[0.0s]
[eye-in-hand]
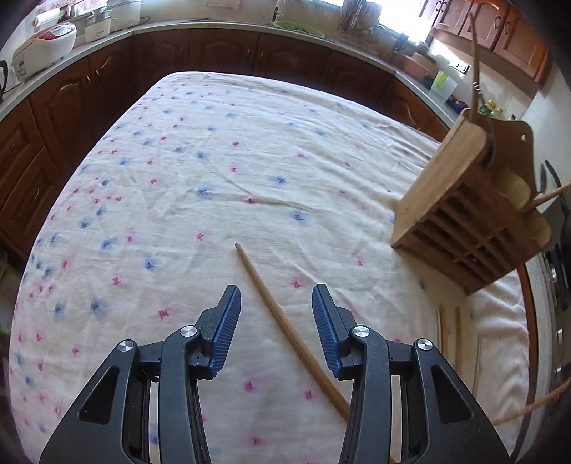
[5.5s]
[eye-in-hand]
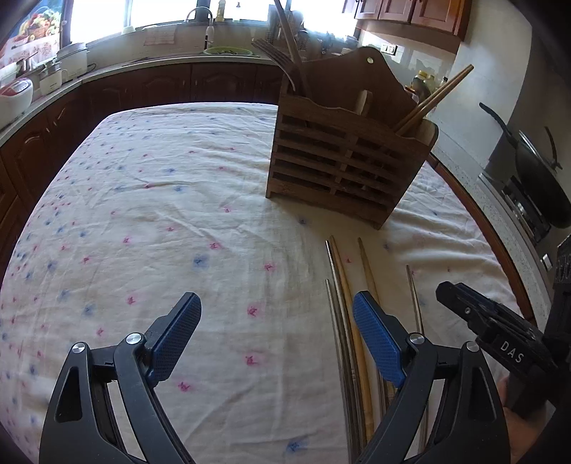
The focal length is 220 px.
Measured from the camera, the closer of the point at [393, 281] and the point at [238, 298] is the point at [238, 298].
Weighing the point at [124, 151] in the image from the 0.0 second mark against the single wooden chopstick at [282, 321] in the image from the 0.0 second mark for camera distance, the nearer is the single wooden chopstick at [282, 321] in the image from the 0.0 second mark.
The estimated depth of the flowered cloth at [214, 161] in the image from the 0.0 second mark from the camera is 0.196 m.
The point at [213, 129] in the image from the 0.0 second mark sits 0.223 m from the camera.
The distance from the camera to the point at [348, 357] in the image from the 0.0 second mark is 0.070 m.
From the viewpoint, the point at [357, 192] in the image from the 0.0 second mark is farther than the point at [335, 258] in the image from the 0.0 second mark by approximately 0.049 m.
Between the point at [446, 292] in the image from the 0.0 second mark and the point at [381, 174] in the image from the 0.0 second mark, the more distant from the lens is the point at [381, 174] in the image from the 0.0 second mark.
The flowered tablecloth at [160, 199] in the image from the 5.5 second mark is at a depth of 0.210 m.
